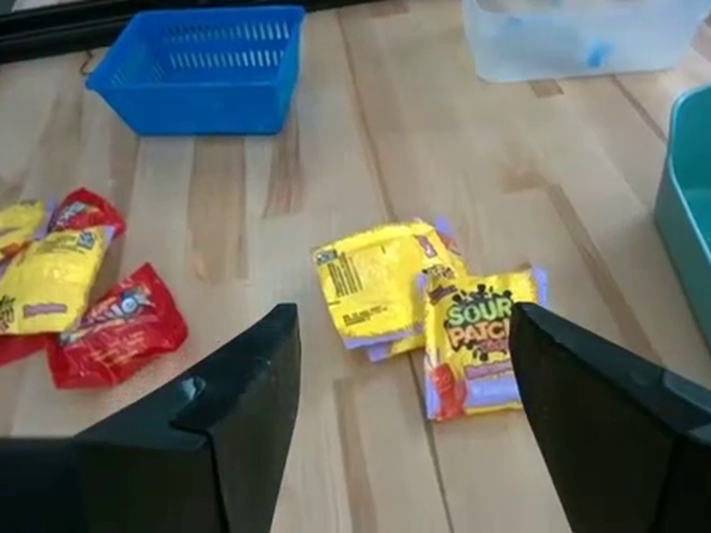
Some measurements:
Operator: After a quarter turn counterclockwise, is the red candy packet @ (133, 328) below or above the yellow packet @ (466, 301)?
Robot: below
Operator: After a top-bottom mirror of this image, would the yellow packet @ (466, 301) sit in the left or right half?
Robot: right
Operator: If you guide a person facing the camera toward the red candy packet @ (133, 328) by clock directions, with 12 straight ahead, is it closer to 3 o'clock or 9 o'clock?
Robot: 3 o'clock
